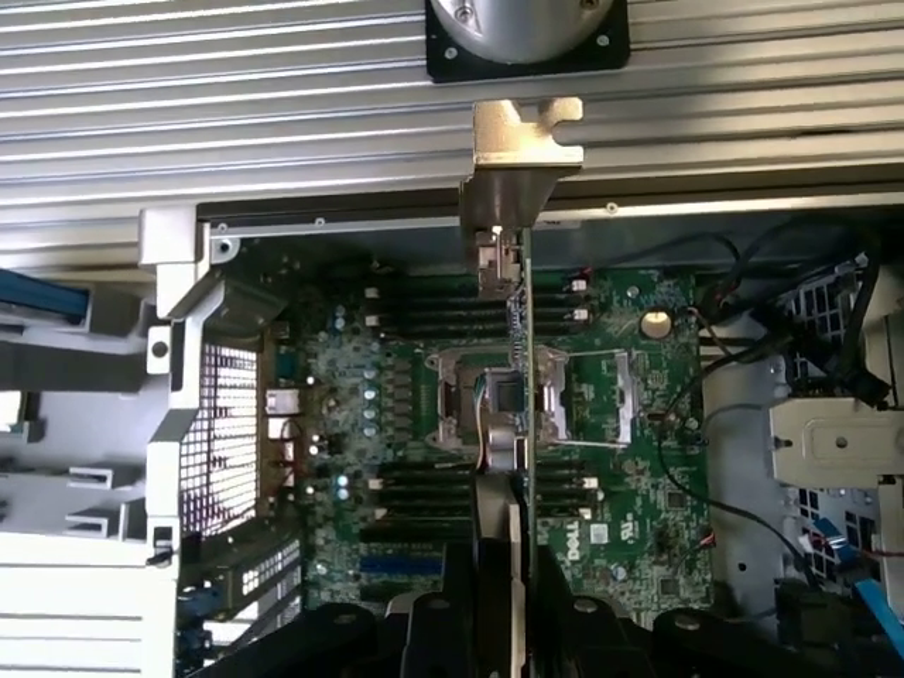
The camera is 0.416m above the table.
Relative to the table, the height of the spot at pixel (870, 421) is 0.095m.
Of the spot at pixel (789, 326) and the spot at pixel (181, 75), the spot at pixel (789, 326) is higher.
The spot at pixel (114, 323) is 0.016m above the table.
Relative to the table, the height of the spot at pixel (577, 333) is 0.018m.
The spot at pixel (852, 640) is 0.079m above the table.
